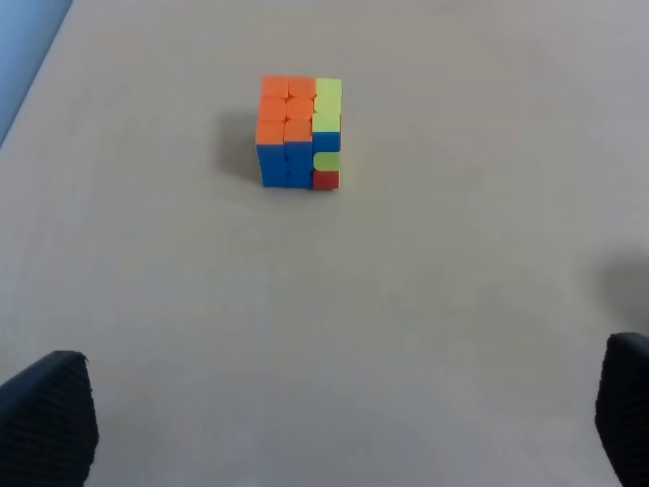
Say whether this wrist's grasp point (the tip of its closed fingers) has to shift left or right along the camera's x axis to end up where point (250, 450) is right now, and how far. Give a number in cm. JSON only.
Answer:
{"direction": "left", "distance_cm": 4.7}

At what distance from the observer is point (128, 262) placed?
41.7 centimetres

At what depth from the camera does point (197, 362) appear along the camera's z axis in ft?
1.25

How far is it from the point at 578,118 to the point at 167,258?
13.13 inches

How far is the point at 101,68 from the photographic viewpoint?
514 millimetres

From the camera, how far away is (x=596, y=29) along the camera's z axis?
0.55m

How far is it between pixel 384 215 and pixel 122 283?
0.606ft

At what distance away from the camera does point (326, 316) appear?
399 millimetres

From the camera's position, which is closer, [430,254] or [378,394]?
[378,394]

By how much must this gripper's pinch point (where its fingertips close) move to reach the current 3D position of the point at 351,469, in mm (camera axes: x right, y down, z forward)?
(10, 98, 229)

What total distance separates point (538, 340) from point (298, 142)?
0.651 feet

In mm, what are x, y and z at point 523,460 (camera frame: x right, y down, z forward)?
(111, 122, 353)

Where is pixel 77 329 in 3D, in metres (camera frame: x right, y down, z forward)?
(-0.157, 0.053, 0.392)

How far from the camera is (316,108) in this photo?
41.5 centimetres

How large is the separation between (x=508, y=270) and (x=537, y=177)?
87 millimetres

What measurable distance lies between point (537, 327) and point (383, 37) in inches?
11.28

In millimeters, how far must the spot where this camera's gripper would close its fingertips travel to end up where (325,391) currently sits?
259

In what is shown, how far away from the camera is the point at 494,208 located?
446mm

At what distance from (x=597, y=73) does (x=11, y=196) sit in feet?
1.54

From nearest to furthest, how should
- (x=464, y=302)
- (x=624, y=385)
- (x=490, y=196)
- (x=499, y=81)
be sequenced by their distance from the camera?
(x=624, y=385) → (x=464, y=302) → (x=490, y=196) → (x=499, y=81)

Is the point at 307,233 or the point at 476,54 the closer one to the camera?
the point at 307,233

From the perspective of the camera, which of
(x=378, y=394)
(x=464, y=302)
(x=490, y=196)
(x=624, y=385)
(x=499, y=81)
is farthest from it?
(x=499, y=81)

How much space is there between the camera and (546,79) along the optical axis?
51.6cm

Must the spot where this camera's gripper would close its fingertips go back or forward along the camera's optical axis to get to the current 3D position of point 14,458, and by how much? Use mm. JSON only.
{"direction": "back", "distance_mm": 27}

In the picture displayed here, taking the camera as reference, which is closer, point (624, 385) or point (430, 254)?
point (624, 385)

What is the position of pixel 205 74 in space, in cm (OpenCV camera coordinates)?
(-10.1, -14.0, 51.2)

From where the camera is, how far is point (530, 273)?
0.42 metres
